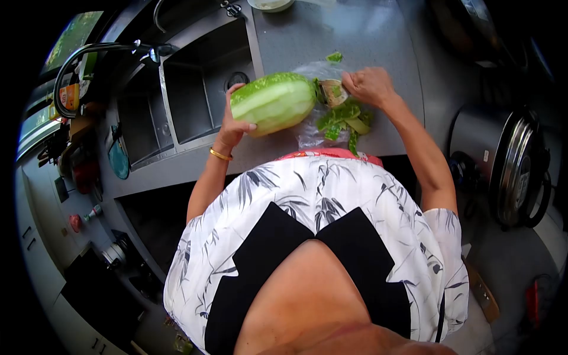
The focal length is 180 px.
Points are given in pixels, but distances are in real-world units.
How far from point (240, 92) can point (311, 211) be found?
264 millimetres

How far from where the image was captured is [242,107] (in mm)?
308

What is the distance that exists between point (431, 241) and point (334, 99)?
0.295 meters

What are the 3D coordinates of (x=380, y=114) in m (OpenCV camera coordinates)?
(0.190, -0.170, 0.360)

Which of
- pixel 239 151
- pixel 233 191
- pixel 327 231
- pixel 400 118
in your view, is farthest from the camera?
pixel 239 151

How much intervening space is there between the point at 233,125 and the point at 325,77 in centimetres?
21.3

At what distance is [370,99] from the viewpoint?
28.5 centimetres

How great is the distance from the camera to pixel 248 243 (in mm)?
181

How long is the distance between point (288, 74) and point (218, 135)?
188mm

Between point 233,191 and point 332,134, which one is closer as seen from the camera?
point 233,191

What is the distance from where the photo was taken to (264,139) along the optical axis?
44.7 centimetres

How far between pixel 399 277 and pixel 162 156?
0.732m

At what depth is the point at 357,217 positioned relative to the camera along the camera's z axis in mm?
187

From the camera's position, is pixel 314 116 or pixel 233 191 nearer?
pixel 233 191

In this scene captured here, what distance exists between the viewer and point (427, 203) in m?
0.279

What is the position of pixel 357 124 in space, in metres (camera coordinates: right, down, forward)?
(0.136, -0.145, 0.374)

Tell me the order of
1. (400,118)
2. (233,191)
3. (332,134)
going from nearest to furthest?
1. (233,191)
2. (400,118)
3. (332,134)

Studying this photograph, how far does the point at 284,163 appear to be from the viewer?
23.4 cm

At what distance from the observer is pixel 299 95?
0.969 feet

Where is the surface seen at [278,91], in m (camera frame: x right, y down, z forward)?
(-0.031, -0.171, 0.285)

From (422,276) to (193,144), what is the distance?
0.624 metres

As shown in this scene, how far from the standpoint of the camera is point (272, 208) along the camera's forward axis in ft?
0.667

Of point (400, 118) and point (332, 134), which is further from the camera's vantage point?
point (332, 134)
